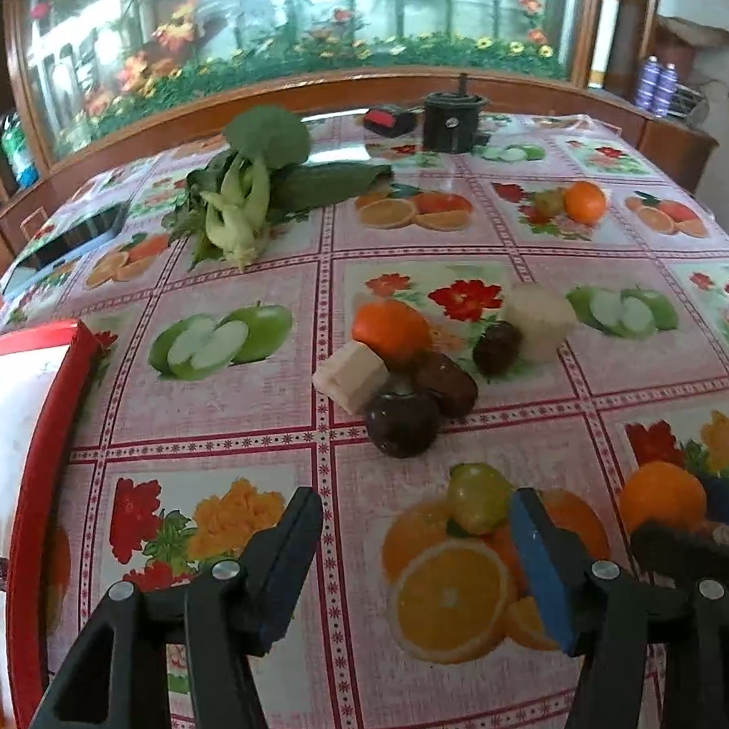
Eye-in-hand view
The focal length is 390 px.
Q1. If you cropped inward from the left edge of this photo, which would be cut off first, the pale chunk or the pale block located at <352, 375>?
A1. the pale block

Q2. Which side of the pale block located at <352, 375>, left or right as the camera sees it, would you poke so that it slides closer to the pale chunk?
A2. left

